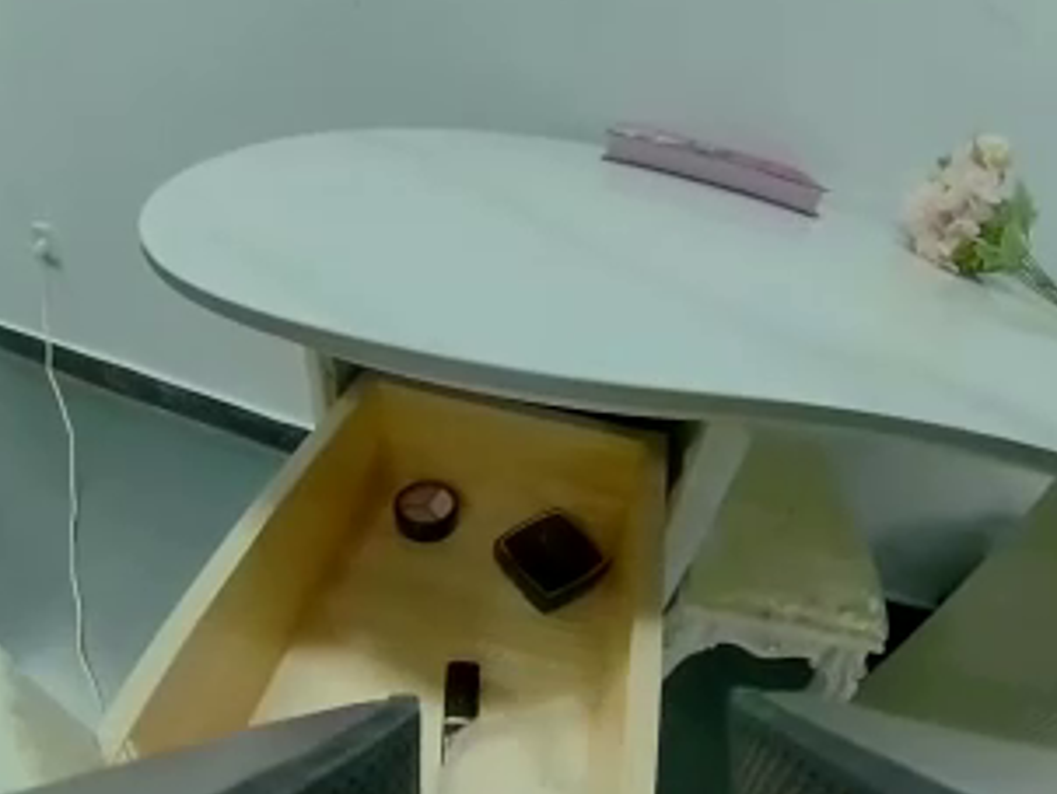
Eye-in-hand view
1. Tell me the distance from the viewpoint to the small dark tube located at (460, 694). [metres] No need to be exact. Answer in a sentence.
Seen from the camera, the small dark tube located at (460, 694) lies at a depth of 0.29 metres.
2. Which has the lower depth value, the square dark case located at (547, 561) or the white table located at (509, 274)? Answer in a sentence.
Weighing the square dark case located at (547, 561) against the white table located at (509, 274) for camera distance, the nearer is the white table.
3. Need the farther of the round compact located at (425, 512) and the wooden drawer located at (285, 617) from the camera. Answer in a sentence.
Between the round compact located at (425, 512) and the wooden drawer located at (285, 617), the object deeper in the scene is the round compact.
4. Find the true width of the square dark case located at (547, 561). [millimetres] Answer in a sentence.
The span of the square dark case located at (547, 561) from edge to edge is 69 millimetres.
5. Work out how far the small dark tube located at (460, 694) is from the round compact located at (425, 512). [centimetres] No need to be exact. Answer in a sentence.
In the real scene, the small dark tube located at (460, 694) and the round compact located at (425, 512) are separated by 14 centimetres, point to point.
